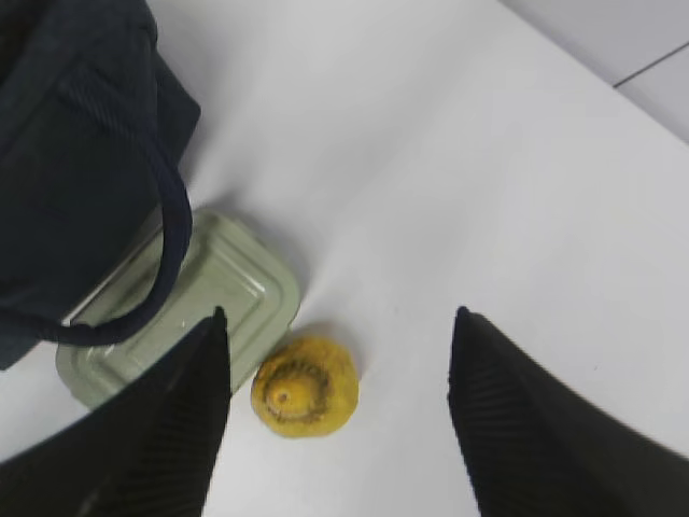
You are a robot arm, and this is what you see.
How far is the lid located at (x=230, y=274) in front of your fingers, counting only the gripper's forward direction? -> 0.205 m
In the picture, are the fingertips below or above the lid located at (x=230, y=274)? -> Below
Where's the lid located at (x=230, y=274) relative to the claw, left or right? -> Left
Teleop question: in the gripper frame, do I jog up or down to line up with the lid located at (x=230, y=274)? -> Down
